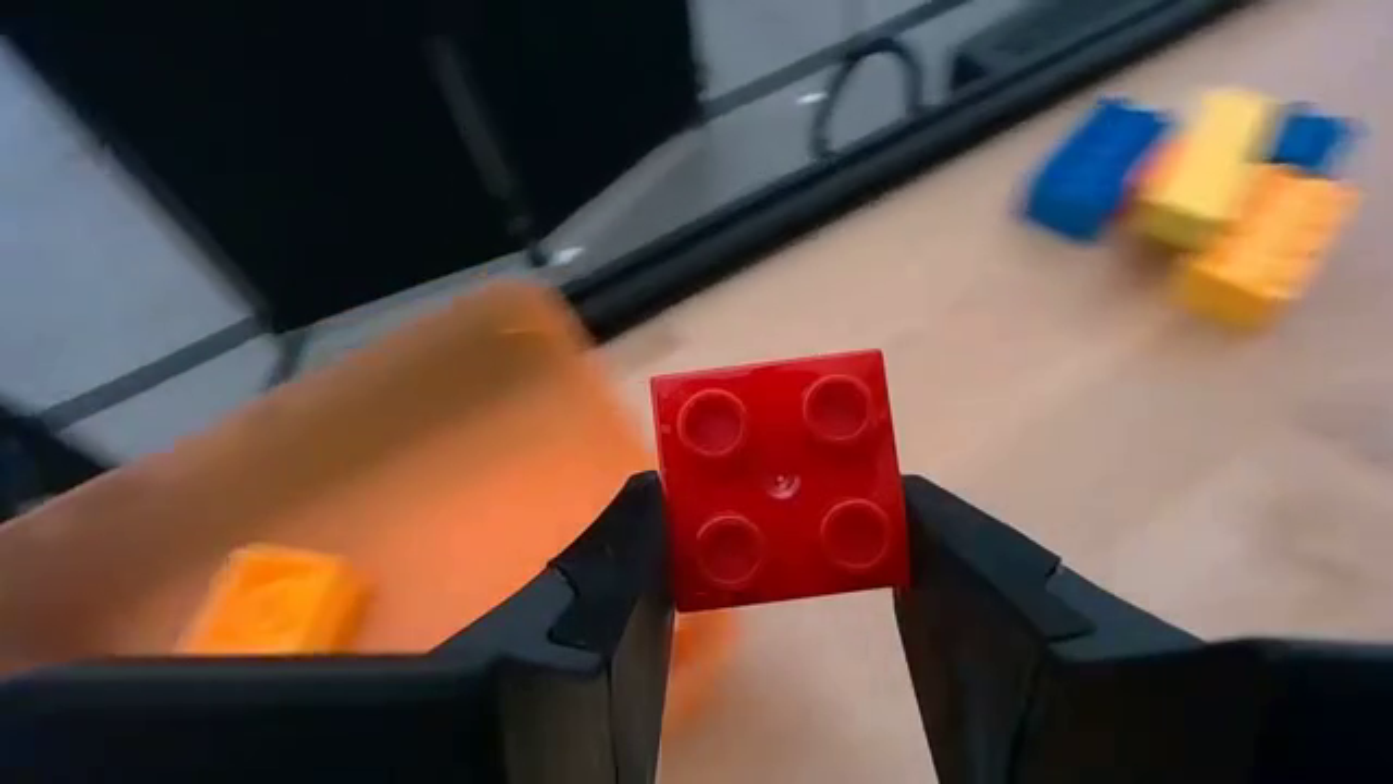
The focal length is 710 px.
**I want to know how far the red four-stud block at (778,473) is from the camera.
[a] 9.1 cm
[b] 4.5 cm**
[a]

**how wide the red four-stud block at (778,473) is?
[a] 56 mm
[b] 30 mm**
[b]

